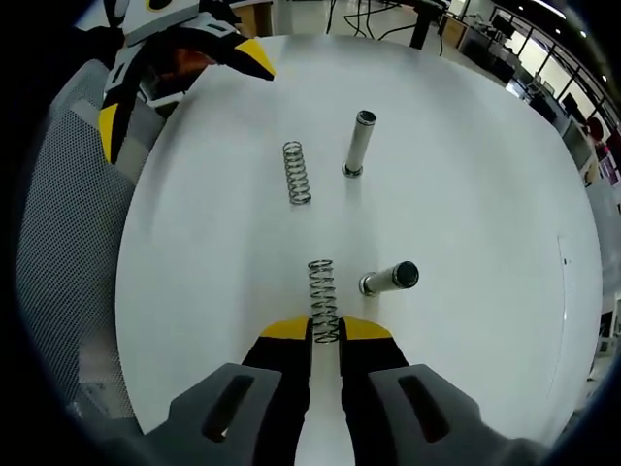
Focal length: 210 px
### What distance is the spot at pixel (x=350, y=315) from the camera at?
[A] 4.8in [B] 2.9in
A

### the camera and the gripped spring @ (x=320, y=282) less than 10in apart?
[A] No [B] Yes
B

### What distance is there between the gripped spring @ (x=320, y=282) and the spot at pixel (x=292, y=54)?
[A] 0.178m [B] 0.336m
B

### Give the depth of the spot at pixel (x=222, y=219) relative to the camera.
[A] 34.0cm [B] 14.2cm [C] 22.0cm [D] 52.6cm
B

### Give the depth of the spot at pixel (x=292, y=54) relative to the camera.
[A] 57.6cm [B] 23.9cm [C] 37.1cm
B

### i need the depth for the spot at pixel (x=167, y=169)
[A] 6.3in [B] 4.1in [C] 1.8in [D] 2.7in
A

